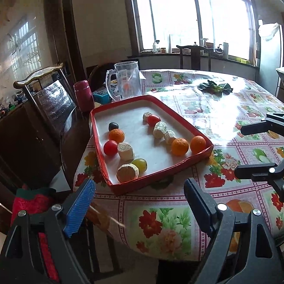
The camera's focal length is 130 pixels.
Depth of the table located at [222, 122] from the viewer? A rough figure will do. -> ~34 cm.
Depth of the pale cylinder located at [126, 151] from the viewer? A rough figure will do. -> ~24 cm.
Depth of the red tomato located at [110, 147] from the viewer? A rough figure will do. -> ~26 cm.
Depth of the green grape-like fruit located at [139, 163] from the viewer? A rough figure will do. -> ~23 cm.
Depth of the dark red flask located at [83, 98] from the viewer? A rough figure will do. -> ~50 cm.
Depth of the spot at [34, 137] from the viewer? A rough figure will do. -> ~84 cm.
